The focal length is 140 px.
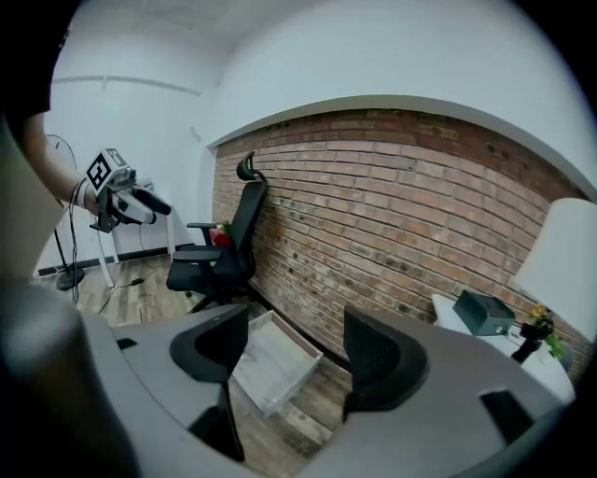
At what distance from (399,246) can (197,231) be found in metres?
2.183

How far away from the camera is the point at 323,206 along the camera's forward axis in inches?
28.52

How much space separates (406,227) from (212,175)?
208.7 centimetres

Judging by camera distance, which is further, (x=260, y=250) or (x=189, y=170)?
(x=189, y=170)

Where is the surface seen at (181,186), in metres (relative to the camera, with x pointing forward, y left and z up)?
(1.407, 1.426, 0.635)

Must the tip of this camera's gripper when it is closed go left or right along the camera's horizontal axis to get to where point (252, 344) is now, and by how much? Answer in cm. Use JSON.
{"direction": "left", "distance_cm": 19.3}

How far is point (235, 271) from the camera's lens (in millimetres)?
849

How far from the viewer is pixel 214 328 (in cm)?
5.1

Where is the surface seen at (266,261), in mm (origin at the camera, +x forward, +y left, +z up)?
(1081, 240, -188)

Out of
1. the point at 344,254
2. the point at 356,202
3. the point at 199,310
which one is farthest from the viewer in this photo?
the point at 199,310

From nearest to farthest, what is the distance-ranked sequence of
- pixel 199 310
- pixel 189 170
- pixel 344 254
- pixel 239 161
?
pixel 344 254 → pixel 199 310 → pixel 239 161 → pixel 189 170

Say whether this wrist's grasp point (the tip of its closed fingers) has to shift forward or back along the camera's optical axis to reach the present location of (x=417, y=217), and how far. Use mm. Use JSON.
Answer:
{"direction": "forward", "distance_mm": 356}

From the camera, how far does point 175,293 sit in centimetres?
102.9

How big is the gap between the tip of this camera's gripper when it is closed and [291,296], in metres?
0.921

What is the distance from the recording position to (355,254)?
644 mm

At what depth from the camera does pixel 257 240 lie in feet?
3.659

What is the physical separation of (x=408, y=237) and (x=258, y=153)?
3.704 ft

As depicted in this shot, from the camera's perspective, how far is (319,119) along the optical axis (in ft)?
2.158

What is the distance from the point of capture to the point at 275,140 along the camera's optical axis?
34.67 inches

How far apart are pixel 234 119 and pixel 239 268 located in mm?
1231

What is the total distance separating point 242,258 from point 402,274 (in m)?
0.852

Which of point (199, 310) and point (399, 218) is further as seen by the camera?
point (199, 310)

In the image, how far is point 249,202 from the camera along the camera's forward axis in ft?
2.863

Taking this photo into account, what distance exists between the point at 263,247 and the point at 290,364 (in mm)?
789

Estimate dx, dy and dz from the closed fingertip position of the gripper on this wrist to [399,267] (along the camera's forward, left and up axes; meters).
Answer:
(0.417, -0.446, -0.074)

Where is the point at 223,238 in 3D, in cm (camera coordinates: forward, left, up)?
(122.6, 68.2, -0.7)

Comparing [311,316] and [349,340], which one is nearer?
[349,340]
